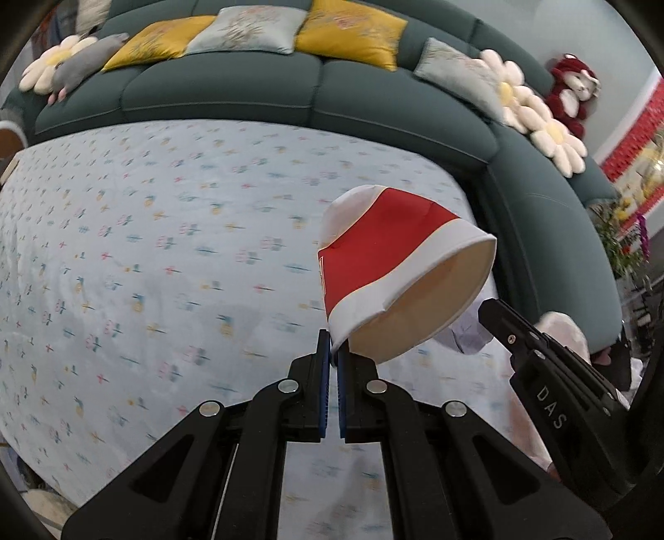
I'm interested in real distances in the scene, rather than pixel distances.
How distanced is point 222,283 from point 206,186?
137mm

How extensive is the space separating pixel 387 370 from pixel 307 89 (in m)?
0.776

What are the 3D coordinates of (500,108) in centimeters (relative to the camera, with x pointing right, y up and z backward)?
(72.0, 69.6, -75.5)

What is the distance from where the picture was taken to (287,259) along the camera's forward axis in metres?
0.260

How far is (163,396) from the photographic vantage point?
167 millimetres

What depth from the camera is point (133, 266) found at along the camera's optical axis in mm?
213

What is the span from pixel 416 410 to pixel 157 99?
971 millimetres

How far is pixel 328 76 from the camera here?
2.179 ft

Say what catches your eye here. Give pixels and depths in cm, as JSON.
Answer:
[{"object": "paper cup", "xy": [398, 266], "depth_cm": 10.3}]

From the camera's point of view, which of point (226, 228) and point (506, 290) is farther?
point (506, 290)

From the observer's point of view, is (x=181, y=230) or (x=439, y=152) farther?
(x=439, y=152)

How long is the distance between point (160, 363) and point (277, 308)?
0.125 m

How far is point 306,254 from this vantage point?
268 mm

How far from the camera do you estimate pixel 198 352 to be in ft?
0.643

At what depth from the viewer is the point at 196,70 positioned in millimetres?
548

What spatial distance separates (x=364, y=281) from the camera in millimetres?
108

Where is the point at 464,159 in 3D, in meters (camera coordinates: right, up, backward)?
(0.492, 0.415, -0.802)

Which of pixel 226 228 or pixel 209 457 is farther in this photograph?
pixel 226 228
